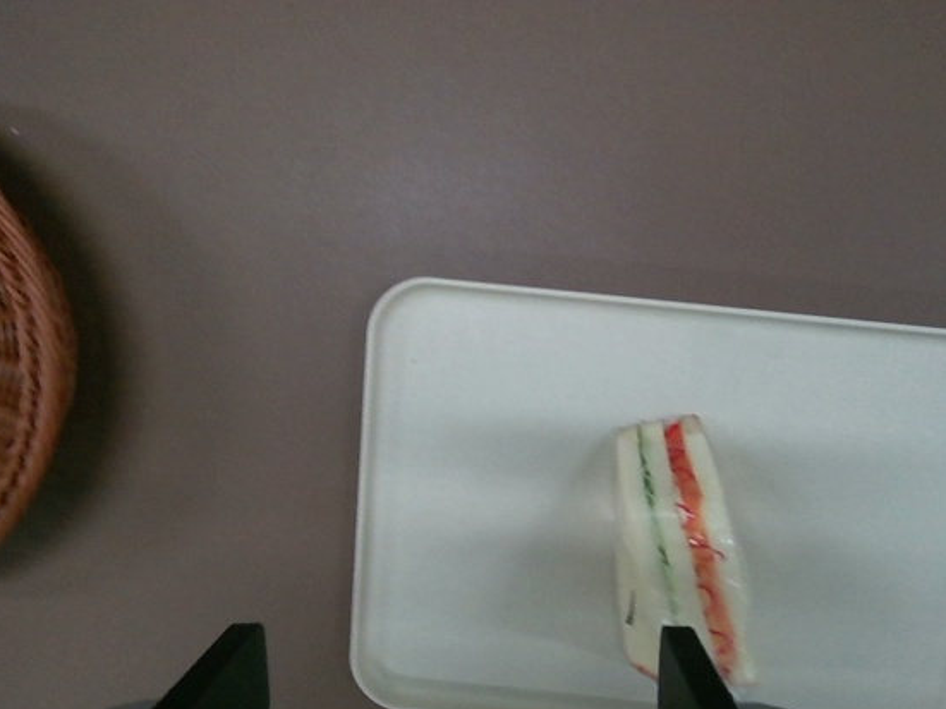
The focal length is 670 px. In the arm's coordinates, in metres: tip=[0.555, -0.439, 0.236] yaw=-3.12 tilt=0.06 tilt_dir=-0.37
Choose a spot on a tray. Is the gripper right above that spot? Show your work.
Tray: at (478, 447)
Spot straight below the gripper: (516, 453)
Gap right in the image ≈ -0.022 m
Gap up in the image ≈ 0.003 m
Image right, in the arm's axes = (cos(yaw), sin(yaw)) = (cos(-3.12), sin(-3.12)) = (-1.000, -0.022)
Image up, in the arm's axes = (-sin(yaw), cos(yaw)) = (0.022, -1.000)
Move = gap right × image right + gap up × image up = -0.022 × (-1.000, -0.022) + 0.003 × (0.022, -1.000) = (0.022, -0.003) m
Goal = tip + move = (0.555, -0.439) + (0.022, -0.003) = (0.577, -0.442) m
Length of the move = √(0.022² + (-0.003)²) = 0.022 m
Lined up (within 0.02 m)? 0.022 ≥ 0.02, so no
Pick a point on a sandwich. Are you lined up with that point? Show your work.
Sandwich: at (685, 550)
Spot straight below the gripper: (516, 453)
Gap right in the image ≈ 0.087 m
Gap up in the image ≈ -0.038 m
Image right, in the arm's axes = (cos(yaw), sin(yaw)) = (cos(-3.12), sin(-3.12)) = (-1.000, -0.022)
Image up, in the arm's axes = (-sin(yaw), cos(yaw)) = (0.022, -1.000)
Move = gap right × image right + gap up × image up = 0.087 × (-1.000, -0.022) + (-0.038) × (0.022, -1.000) = (-0.088, 0.036) m
Goal = tip + move = (0.555, -0.439) + (-0.088, 0.036) = (0.467, -0.403) m
Length of the move = √((-0.088)² + 0.036²) = 0.095 m
Lined up (within 0.02 m)? 0.095 ≥ 0.02, so no
